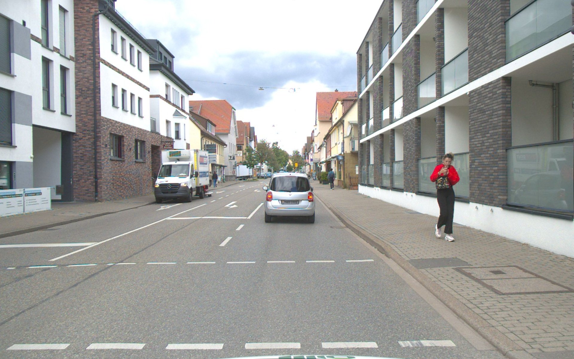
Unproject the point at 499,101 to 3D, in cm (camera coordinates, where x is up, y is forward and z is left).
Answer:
(157, 1060, -456)

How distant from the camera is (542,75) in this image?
10.4 m

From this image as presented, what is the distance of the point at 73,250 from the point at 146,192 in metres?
23.8

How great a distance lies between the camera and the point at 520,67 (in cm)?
964

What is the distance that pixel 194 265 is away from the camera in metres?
8.12

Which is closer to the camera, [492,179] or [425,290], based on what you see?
[425,290]

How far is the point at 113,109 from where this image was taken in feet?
89.8

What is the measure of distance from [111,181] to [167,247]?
18212mm

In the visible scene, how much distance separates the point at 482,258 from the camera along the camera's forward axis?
7898mm

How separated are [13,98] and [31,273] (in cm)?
1472

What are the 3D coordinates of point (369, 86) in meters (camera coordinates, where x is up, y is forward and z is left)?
(5.11, 28.79, -4.64)

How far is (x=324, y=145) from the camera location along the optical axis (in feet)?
226

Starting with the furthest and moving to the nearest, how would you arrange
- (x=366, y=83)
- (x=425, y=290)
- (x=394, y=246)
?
(x=366, y=83), (x=394, y=246), (x=425, y=290)

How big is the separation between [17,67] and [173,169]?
10.6 meters

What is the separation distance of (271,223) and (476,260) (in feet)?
27.2

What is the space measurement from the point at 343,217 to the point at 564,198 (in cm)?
905

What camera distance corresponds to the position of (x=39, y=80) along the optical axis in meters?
21.8

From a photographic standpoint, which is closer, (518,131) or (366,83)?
(518,131)

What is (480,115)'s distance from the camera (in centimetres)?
1168

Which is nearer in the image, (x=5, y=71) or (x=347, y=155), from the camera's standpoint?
(x=5, y=71)

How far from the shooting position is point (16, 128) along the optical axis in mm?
19899

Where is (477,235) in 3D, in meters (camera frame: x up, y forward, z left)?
(-1.22, 10.51, -4.05)

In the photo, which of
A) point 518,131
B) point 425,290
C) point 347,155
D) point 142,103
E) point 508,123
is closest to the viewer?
point 425,290
